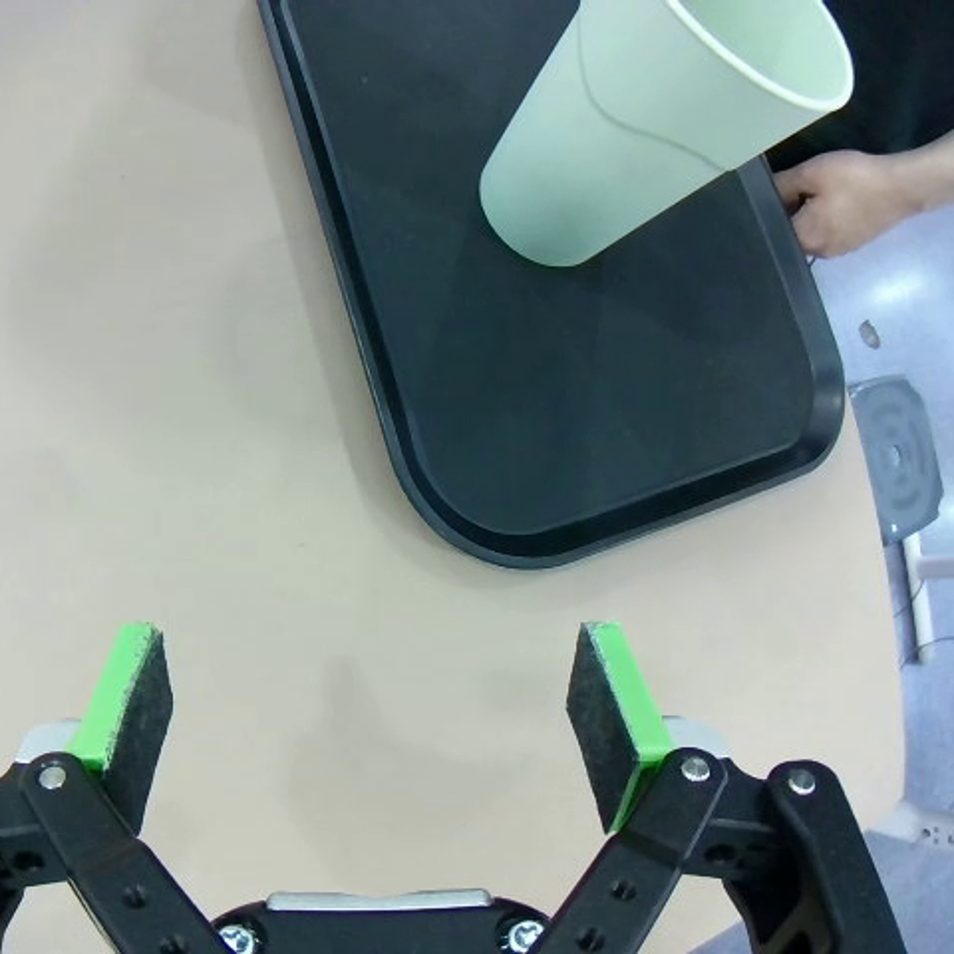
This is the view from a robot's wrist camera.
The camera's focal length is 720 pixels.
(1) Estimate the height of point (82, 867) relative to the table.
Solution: Relative to the table, the height of point (82, 867) is 196 mm.
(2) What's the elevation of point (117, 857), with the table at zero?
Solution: Point (117, 857) is 195 mm above the table.
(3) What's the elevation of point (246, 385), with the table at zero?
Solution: Point (246, 385) is 0 mm above the table.
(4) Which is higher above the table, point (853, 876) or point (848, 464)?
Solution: Of point (853, 876) and point (848, 464), point (853, 876) is higher.
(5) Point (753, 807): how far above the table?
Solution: Point (753, 807) is 200 mm above the table.
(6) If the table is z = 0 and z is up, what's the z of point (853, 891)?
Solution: Point (853, 891) is 223 mm above the table.
